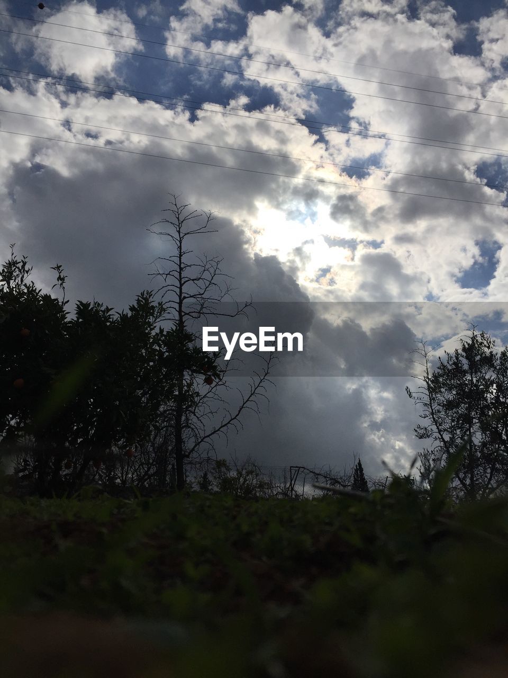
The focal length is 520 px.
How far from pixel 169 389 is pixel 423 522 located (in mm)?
7541

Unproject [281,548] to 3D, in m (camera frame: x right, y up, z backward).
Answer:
(0.10, -0.76, -1.91)

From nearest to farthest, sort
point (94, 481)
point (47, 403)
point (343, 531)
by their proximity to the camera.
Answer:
point (343, 531), point (47, 403), point (94, 481)

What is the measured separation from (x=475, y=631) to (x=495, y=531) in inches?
45.9

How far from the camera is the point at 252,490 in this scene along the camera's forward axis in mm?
9297

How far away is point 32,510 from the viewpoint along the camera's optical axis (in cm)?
288

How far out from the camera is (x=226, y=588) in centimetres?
154

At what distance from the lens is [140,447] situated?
10.1 m

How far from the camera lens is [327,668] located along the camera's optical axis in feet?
2.87

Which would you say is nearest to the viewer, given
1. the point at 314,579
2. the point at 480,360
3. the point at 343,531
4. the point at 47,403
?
the point at 314,579

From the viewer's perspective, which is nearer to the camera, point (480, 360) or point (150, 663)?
point (150, 663)

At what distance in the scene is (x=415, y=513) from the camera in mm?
2064

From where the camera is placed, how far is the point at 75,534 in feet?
7.10

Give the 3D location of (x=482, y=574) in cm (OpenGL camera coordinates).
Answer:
(53, -54, -121)

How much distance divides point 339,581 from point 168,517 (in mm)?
1156

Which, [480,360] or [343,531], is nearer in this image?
[343,531]

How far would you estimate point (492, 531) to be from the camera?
6.72 ft

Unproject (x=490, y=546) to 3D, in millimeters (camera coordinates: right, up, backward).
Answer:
(768, -675, -1707)

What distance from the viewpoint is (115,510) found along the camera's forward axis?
283 cm

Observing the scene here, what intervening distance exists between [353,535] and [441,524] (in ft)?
1.13

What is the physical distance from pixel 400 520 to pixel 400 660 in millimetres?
1180

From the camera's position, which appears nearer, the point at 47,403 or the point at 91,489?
the point at 91,489

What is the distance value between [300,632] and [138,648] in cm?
32
